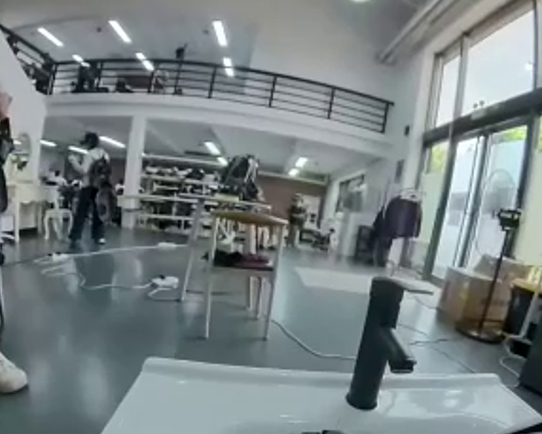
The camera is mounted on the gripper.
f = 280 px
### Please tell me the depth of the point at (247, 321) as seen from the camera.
Maybe 1.72 meters.

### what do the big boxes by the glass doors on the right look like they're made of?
cardboard

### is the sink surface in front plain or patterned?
plain, smooth and glossy

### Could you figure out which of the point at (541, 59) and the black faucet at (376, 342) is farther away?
The point at (541, 59), by depth.

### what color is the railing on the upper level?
black

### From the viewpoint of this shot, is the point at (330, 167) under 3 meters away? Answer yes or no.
No

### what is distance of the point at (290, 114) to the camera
Estimated at 5.41 meters.

